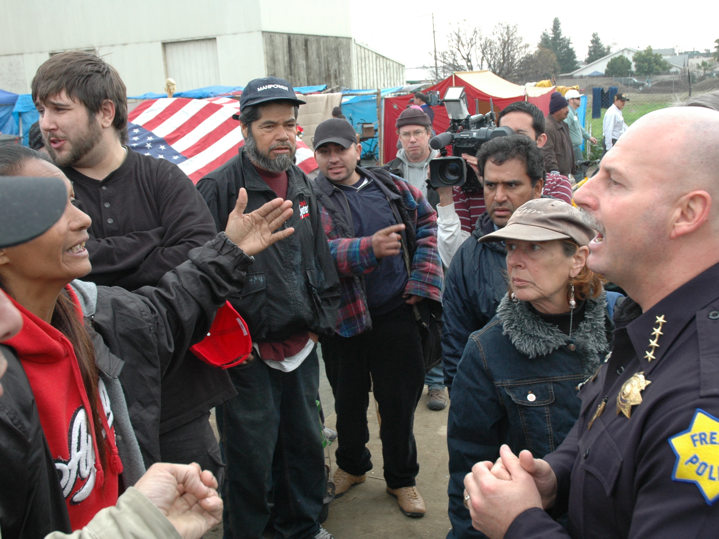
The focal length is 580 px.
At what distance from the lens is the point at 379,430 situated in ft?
13.7

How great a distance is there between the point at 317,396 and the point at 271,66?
64.2ft

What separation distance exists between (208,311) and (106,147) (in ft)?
2.95

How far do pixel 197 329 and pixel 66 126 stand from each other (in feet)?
3.29

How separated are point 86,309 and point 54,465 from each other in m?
0.50

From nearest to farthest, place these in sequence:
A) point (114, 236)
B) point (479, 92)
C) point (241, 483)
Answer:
point (114, 236) → point (241, 483) → point (479, 92)

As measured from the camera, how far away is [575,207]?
8.20 feet

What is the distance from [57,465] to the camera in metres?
1.45

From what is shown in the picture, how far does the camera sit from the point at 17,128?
1151 cm

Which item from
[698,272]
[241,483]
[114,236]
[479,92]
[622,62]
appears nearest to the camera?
[698,272]

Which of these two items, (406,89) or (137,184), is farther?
(406,89)

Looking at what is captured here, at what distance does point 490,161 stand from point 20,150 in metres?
2.04

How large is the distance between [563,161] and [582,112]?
1420 centimetres

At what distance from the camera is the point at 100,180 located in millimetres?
2350

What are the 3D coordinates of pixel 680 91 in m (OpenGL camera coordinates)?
(14.57, 8.08, -26.32)

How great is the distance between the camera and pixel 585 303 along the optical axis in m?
2.04

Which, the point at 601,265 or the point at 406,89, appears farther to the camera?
the point at 406,89

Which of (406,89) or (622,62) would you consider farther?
(622,62)

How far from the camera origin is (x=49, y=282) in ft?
5.14

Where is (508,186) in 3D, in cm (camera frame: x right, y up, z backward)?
(73, 40, -283)

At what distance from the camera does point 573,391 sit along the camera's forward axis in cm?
190

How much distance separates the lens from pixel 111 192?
7.65 feet

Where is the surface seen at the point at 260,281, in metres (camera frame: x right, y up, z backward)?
(-0.46, -0.06, -2.70)
